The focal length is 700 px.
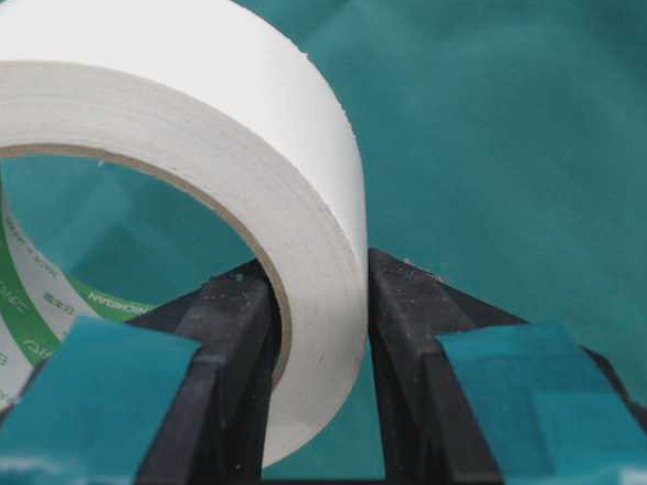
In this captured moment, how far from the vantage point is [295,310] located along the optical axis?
128 millimetres

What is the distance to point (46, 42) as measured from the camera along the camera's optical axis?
102 mm

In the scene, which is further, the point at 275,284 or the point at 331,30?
the point at 331,30

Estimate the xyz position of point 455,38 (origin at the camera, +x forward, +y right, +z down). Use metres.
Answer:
(0.338, 0.063, -0.098)

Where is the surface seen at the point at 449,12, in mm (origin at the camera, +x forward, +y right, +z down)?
(338, 61, -110)

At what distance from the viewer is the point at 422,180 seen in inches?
13.49

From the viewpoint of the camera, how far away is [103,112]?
10.4cm

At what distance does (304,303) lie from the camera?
5.00 inches

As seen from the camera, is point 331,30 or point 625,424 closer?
point 625,424

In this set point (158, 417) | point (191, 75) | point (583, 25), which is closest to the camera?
point (158, 417)

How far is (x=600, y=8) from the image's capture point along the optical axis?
32.4 cm

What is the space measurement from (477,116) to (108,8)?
0.820 ft

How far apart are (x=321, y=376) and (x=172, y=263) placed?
243 millimetres

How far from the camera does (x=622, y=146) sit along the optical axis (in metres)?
0.325

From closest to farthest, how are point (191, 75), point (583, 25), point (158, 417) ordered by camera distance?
point (158, 417), point (191, 75), point (583, 25)

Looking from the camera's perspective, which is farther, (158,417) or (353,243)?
(353,243)

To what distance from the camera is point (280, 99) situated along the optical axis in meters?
0.119

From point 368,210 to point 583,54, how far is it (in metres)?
0.123

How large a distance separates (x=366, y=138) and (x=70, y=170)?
0.529 feet

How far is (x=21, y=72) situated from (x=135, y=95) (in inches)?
0.64

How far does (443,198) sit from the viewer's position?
34.1cm

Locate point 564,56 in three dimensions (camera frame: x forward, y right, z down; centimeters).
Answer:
(32.8, 11.2, -8.6)

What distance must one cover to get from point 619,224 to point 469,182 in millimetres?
71
